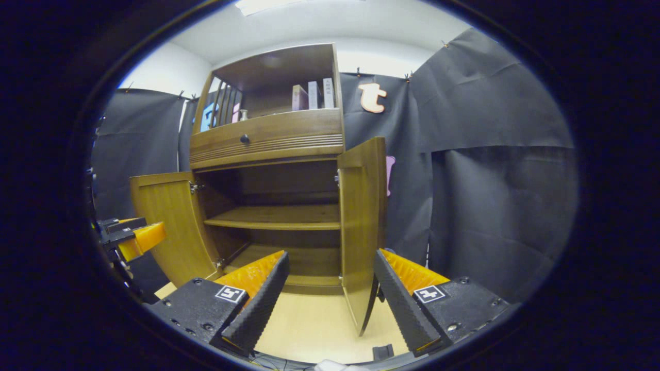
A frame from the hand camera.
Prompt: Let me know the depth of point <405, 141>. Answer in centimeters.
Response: 102 cm.

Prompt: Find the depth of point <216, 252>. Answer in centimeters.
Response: 55 cm.

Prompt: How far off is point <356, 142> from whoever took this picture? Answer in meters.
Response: 1.01 m.

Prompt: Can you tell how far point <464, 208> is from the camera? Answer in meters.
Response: 0.63 m.

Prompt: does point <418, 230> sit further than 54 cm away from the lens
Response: Yes.

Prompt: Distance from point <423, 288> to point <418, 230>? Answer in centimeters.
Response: 118 cm.

